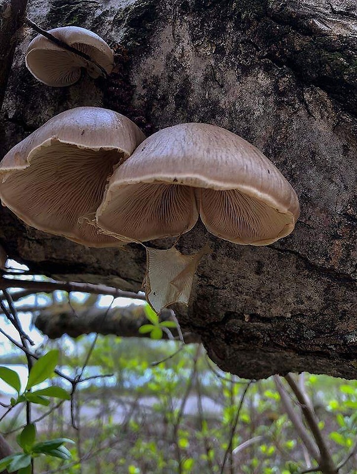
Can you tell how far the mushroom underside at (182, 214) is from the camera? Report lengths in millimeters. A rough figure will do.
Its depth is about 349 millimeters.
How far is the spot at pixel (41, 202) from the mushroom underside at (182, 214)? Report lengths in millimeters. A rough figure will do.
About 82 millimeters, straight-line.
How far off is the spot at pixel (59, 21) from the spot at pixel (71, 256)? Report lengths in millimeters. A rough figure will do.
It's about 144 millimeters.
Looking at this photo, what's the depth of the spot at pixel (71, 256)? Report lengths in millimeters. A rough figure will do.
Roughly 388 millimeters.
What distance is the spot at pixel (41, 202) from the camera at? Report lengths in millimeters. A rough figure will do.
It's about 356 millimeters away.
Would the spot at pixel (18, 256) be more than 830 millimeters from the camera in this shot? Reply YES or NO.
NO.
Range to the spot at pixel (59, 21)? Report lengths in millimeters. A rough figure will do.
369 millimeters.
